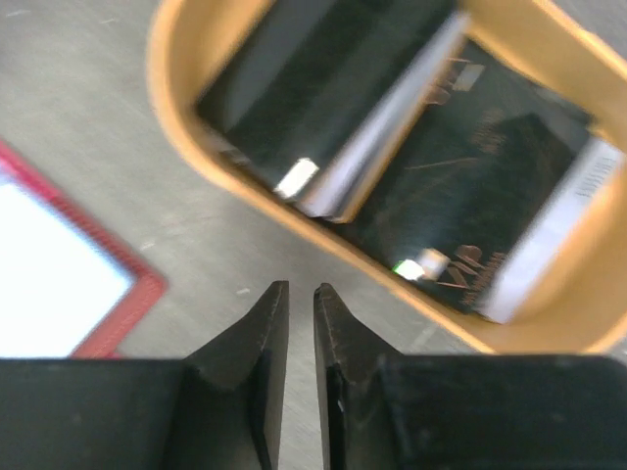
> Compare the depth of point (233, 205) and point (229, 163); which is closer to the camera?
Point (229, 163).
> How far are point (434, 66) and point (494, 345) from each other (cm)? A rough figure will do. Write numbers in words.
Ten centimetres.
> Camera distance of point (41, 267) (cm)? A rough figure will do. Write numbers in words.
Seventeen centimetres.
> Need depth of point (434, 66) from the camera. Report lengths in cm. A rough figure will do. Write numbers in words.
Fifteen centimetres.
